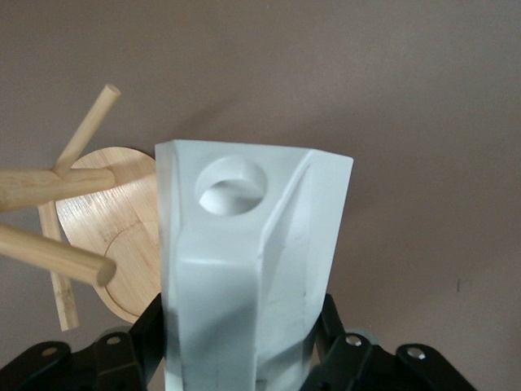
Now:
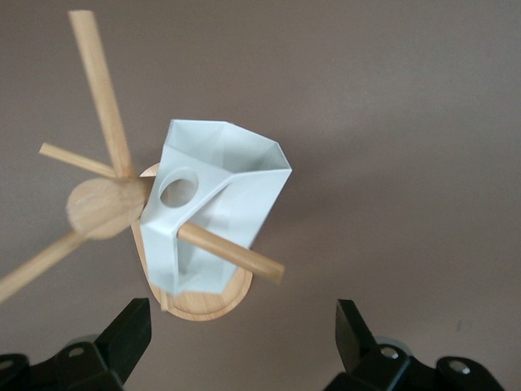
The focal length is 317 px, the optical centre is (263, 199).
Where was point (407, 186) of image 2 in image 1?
[377, 141]
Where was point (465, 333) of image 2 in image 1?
[466, 293]
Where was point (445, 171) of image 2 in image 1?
[419, 117]
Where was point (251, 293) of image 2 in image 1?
hidden
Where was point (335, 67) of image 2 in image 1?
[272, 14]
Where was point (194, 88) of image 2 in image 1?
[110, 64]
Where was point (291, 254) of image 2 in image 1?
hidden
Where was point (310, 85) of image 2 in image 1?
[246, 41]
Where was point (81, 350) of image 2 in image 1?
on the gripper
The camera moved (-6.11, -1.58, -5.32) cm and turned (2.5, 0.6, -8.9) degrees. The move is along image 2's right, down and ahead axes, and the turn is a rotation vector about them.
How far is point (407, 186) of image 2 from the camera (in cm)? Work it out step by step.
Match in image 1: (377, 141)
Lens distortion: small
Without the rotation = (377, 141) rotated by (-2.5, -0.6, 8.9) degrees = (379, 173)
Parallax in x = 379 - 407 = -28 px
Pixels from centre = 379 - 263 = 116 px
Depth = (focal length * move right - pixels from centre * move ahead) / parallax = (317 * (-6.11) - 116 * (-5.32)) / (-28) = (-1936.87 - (-617.12)) / (-28) = -1319.75 / (-28) = 47.1 cm
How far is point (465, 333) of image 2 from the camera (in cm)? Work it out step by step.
Match in image 1: (466, 293)
Lens distortion: small
Without the rotation = (466, 293) rotated by (-2.5, -0.6, 8.9) degrees = (446, 338)
Parallax in x = 446 - 465 = -19 px
Pixels from centre = 446 - 263 = 183 px
Depth = (focal length * move right - pixels from centre * move ahead) / parallax = (317 * (-6.11) - 183 * (-5.32)) / (-19) = (-1936.87 - (-973.56)) / (-19) = -963.31 / (-19) = 50.7 cm
